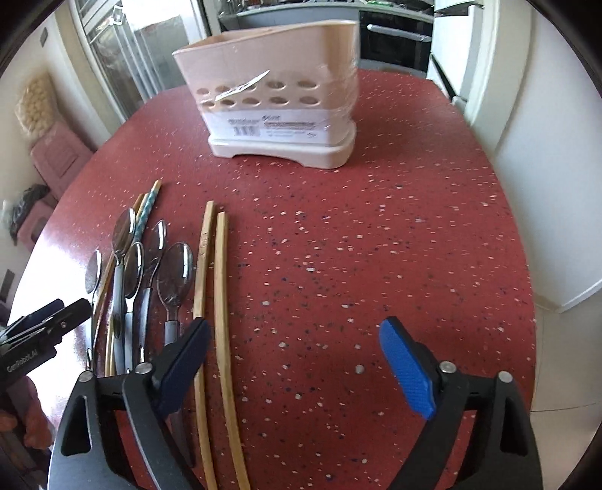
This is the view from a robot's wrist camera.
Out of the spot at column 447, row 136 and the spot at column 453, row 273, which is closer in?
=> the spot at column 453, row 273
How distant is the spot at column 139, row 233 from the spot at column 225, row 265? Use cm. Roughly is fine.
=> 10cm
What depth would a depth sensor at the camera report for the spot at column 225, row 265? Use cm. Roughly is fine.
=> 15cm
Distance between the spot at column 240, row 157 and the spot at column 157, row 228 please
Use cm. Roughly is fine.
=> 11cm
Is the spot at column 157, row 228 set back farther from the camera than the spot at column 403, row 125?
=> no
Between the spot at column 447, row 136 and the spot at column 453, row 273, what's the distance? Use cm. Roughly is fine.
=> 19cm
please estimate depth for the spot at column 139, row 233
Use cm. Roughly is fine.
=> 17cm
